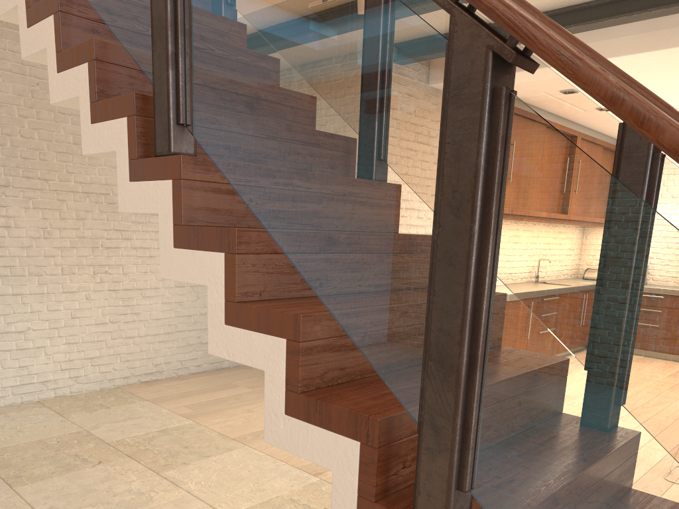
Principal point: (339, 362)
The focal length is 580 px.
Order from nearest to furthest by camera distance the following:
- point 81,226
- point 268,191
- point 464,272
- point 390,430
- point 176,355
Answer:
point 464,272 → point 390,430 → point 268,191 → point 81,226 → point 176,355

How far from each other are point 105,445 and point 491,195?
11.7 ft

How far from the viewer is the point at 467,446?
111 cm

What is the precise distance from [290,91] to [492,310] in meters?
0.72

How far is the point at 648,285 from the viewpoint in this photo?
2.86ft

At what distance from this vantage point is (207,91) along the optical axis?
1.54 meters

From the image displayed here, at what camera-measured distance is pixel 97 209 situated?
4.89m

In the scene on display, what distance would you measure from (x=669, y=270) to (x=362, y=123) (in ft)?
2.19

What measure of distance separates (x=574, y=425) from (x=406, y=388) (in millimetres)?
355

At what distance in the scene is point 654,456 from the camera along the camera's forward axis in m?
0.90

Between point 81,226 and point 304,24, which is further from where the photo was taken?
point 81,226

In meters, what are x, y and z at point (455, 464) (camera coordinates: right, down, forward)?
(0.22, 0.20, 1.12)

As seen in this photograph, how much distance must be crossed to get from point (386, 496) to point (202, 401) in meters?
3.91

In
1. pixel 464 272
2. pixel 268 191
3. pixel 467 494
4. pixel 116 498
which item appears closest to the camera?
pixel 464 272

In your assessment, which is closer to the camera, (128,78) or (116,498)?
(128,78)

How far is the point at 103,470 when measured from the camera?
3.54 m

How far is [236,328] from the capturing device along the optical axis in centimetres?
152

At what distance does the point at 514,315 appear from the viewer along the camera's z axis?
3.36 ft

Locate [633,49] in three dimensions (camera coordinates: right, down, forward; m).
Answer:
(2.12, -2.25, 4.16)

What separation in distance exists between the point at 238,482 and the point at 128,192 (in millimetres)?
2058

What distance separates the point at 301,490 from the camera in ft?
11.1

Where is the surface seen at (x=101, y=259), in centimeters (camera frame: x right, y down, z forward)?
(-206, -89, 500)

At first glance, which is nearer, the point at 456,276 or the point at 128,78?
the point at 456,276
